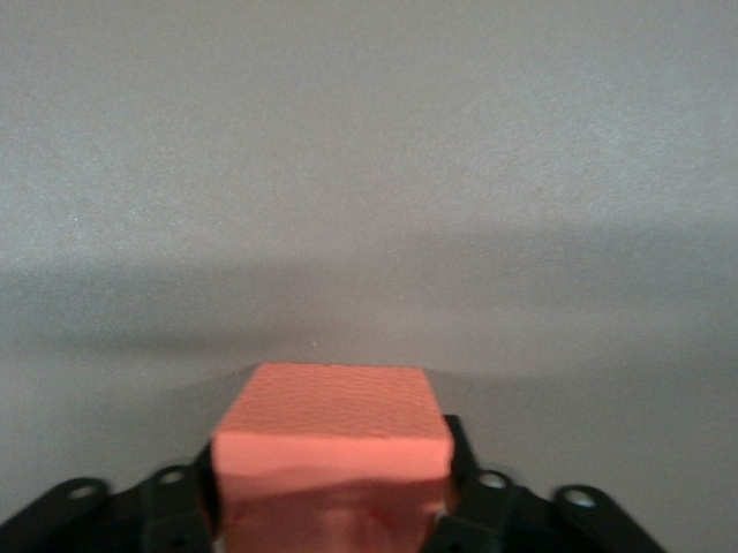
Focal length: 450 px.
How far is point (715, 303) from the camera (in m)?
0.17
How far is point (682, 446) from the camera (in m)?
0.17
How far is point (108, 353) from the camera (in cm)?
16.3
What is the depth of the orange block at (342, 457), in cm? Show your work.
Physical size ≈ 5.8 cm
Edges: (213, 457), (450, 457)
Size in pixels = 450 - 213 = 237 px
Depth = focal length · physical size / size in pixels = 450 · 5.8 / 237 = 11.0 cm
